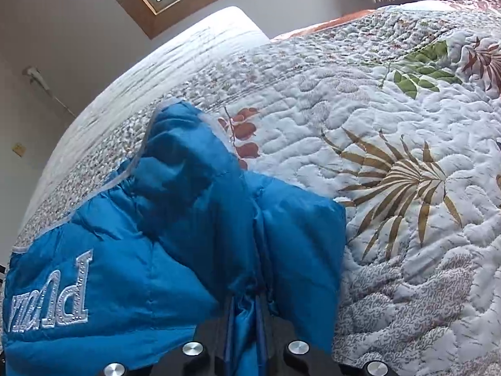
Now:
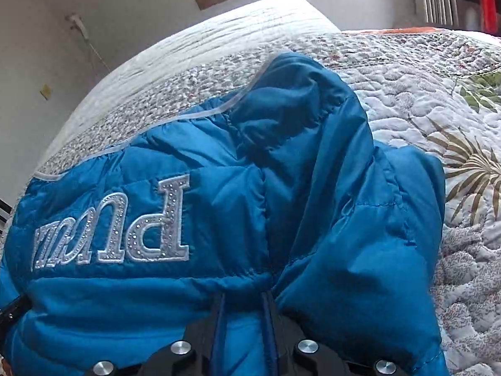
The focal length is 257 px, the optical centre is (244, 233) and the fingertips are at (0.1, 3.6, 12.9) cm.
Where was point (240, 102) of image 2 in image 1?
[134, 171]
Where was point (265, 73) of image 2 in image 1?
[147, 140]
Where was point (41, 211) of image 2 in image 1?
[16, 283]
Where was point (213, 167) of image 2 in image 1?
[112, 241]
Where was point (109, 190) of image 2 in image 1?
[53, 268]
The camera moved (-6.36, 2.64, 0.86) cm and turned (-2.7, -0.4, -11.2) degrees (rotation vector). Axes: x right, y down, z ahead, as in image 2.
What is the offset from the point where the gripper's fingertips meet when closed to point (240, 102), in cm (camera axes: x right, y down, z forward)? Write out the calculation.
Match in image 1: (134, 171)
Lens distortion: too large to triangulate
Depth by eye ≈ 16.4 cm
Right of the camera ≈ -0.3 cm
Down from the camera ≈ -9.3 cm
Offset = (right, down, depth) - fingertips = (-0.3, -9.3, 16.4) - (0.1, 3.6, 12.9) = (-0.4, -12.9, 3.5) cm
Between the fingers? no
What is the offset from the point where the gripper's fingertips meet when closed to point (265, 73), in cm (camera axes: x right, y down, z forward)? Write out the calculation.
Match in image 1: (147, 140)
Lens distortion: too large to triangulate
Depth by eye ≈ 15.4 cm
Right of the camera ≈ 1.4 cm
Down from the camera ≈ -11.2 cm
Offset = (right, down, depth) - fingertips = (1.4, -11.2, 15.4) - (0.1, 3.6, 12.9) = (1.3, -14.8, 2.5) cm
Between the fingers? no
